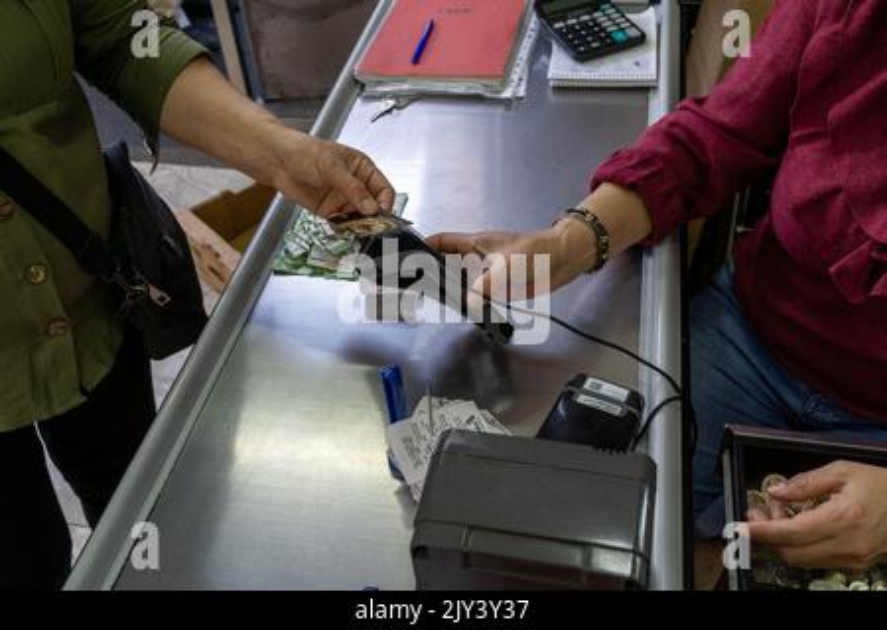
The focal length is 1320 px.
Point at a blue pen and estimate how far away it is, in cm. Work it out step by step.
Position in the image: (395, 404)
Edge pixels: (393, 367), (397, 479)
Span in the image = √((397 − 393)² + (479 − 367)²) = 112 px
Physical span ≈ 10.6 cm
Distance from the camera = focal length × physical span ÷ span in the image = 1320 × 10.6 ÷ 112 = 124.9 cm
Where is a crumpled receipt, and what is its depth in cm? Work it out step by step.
Position in the image: (428, 434)
Edge pixels: (393, 461), (476, 406)
Span in the image = √((476 − 393)² + (461 − 406)²) = 100 px
Physical span ≈ 9.4 cm
Distance from the camera = focal length × physical span ÷ span in the image = 1320 × 9.4 ÷ 100 = 124.1 cm
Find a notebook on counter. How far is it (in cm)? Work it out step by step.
Position in the image: (612, 63)
Edge pixels: (548, 81), (657, 50)
Span in the image = √((657 − 548)² + (81 − 50)²) = 113 px
Physical span ≈ 14.0 cm
Distance from the camera = focal length × physical span ÷ span in the image = 1320 × 14.0 ÷ 113 = 163.5 cm
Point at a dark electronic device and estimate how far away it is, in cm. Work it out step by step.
Position in the image: (533, 516)
Edge pixels: (416, 514), (651, 516)
Span in the image = √((651 − 416)² + (516 − 514)²) = 235 px
Physical span ≈ 18.7 cm
Distance from the camera = focal length × physical span ÷ span in the image = 1320 × 18.7 ÷ 235 = 105.0 cm
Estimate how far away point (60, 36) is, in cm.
130.7
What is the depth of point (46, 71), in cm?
130.1
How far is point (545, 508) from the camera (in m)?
1.050
